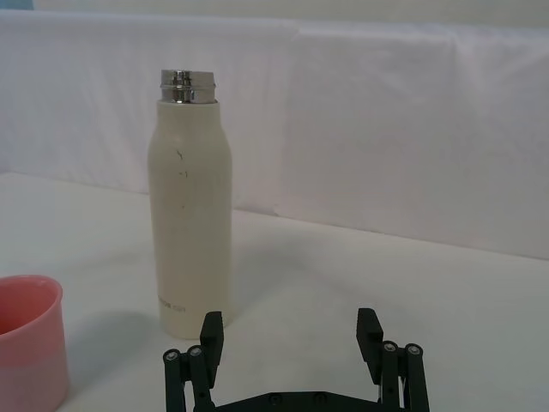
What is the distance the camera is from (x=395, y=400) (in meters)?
0.127

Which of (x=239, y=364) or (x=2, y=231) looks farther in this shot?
(x=2, y=231)

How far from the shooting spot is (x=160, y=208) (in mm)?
262

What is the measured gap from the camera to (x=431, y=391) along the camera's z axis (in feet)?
0.870

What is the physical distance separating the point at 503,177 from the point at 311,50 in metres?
0.318

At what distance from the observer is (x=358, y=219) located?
0.544 metres

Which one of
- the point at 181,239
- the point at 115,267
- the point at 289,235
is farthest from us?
the point at 289,235

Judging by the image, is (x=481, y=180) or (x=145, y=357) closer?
(x=145, y=357)

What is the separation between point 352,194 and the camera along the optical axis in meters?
0.530

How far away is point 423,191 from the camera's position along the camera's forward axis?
19.69 inches

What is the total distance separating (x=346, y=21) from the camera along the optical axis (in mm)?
466

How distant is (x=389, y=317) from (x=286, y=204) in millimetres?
269

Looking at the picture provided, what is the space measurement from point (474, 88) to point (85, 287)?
0.531 m

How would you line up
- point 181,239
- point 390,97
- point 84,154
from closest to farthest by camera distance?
point 181,239
point 390,97
point 84,154

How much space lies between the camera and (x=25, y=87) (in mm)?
604

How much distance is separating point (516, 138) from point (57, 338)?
54.4 centimetres

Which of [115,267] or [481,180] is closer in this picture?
[115,267]

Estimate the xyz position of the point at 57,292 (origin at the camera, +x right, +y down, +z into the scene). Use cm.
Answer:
(-15.0, 5.5, 22.8)

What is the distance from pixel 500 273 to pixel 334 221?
0.788ft

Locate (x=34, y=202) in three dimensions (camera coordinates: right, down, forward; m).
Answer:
(-0.420, -0.015, 0.580)

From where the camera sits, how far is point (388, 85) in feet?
1.505

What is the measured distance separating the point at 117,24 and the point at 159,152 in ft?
1.320

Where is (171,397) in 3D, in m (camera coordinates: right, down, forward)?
(-0.041, 0.071, 0.128)
